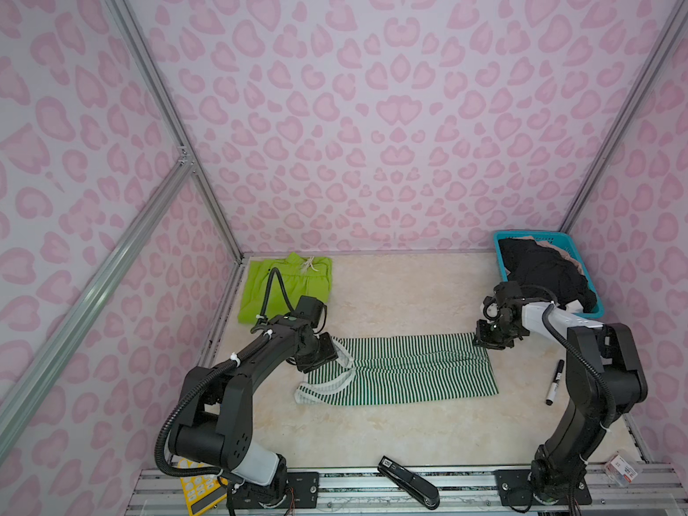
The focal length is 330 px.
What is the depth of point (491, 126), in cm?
92.4
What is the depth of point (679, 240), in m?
0.77
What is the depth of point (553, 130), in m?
0.93
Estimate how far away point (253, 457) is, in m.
0.56
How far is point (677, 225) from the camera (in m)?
0.77
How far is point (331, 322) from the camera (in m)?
1.04
